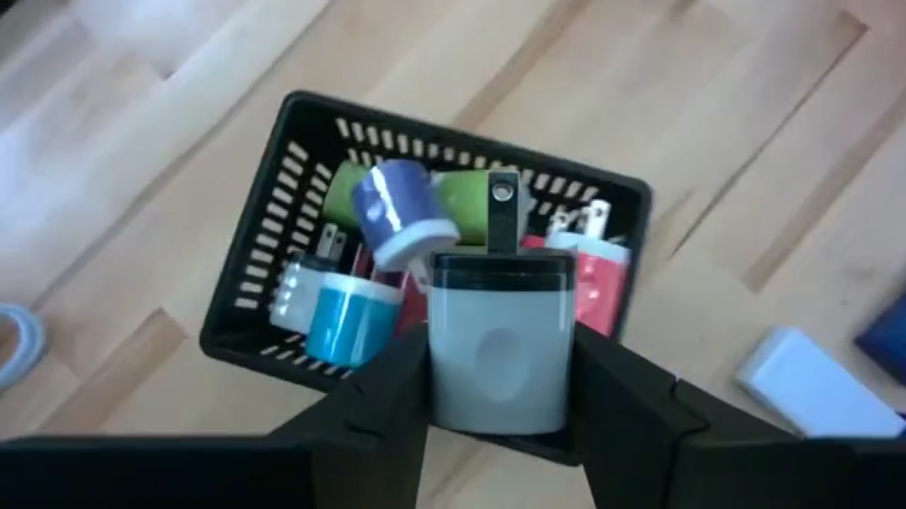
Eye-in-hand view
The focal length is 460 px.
Query: What is the length of the black cap @ (540, 269) at its widest or tallest, whichever is longer (cm)?
Result: It measures roughly 2.7 centimetres.
Query: the depth at the black cap @ (540, 269) (cm)?
Result: 8.5 centimetres or so.
